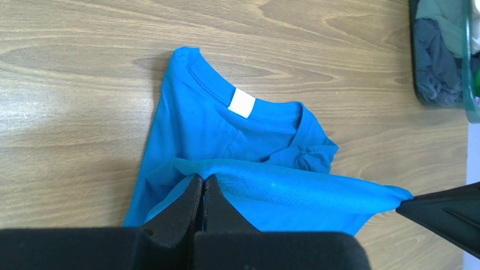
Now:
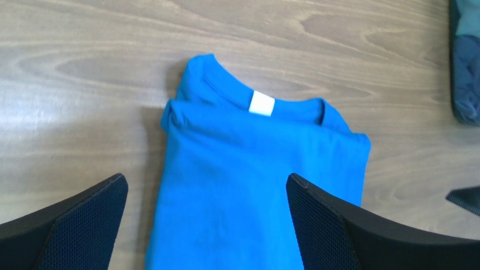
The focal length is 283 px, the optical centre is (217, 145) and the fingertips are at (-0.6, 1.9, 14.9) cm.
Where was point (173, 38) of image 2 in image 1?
[126, 25]
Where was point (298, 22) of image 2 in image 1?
[256, 7]
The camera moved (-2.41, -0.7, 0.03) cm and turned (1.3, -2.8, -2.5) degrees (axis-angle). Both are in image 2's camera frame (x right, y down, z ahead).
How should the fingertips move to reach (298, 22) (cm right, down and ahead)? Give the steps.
Same point in image 1: (256, 7)
Lens distortion: small
With the camera's turn undone = (256, 7) rotated by (-1.3, 2.8, 2.5) degrees = (276, 16)
Disparity in x = 276 - 298 = -22 px
Pixels from centre = 276 - 217 = 59 px
Depth = (focal length * move right - pixels from centre * move ahead) / disparity = (283 * (-2.41) - 59 * 0.03) / (-22) = (-682.03 - 1.77) / (-22) = -683.8 / (-22) = 31.1 cm
Right of the camera = (x - centre x) * depth / focal length = (298 - 217) * 31.1 / 283 = 8.9 cm
Down from the camera = (y - centre y) * depth / focal length = (22 - 145) * 31.1 / 283 = -13.5 cm
From the fingertips = (right, down, depth) - fingertips = (8.9, -13.5, 31.1) - (-0.6, 1.9, 14.9) = (9.5, -15.4, 16.2) cm
Between the fingers? no
